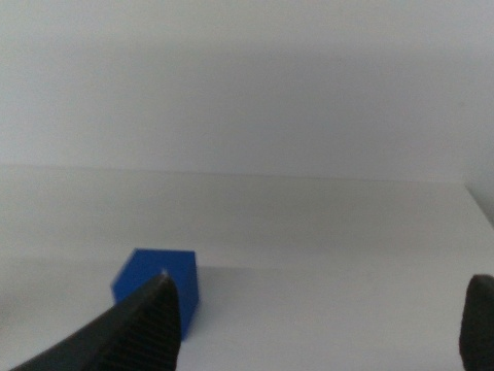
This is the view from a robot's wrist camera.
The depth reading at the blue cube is 0.376m.
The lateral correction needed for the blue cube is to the left.
